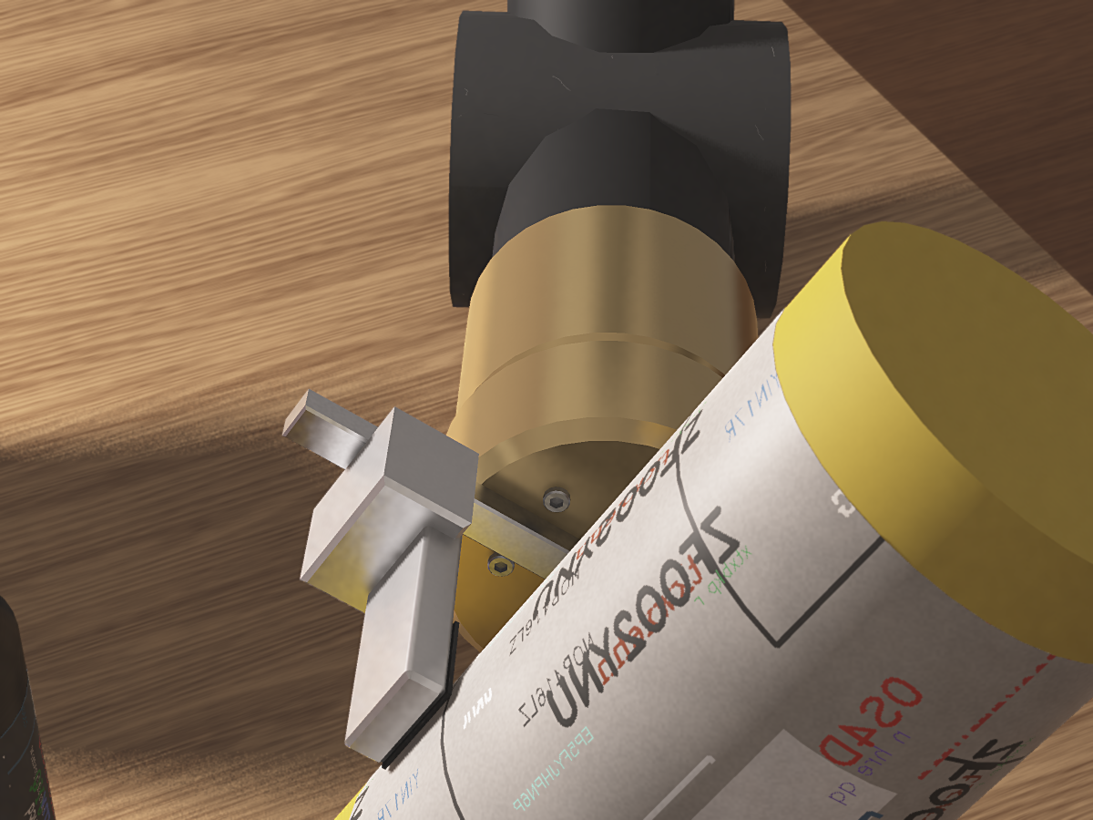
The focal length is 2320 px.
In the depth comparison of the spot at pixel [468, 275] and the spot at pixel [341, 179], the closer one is the spot at pixel [468, 275].
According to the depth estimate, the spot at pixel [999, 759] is 32.0 cm from the camera.
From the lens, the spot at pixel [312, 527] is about 40.9 cm away.
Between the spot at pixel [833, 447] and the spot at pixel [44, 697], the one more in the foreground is the spot at pixel [833, 447].
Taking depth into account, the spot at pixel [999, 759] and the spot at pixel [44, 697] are 46.0 cm apart.
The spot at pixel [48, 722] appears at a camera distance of 71.5 cm.
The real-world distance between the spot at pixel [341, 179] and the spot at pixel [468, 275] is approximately 40.0 cm.
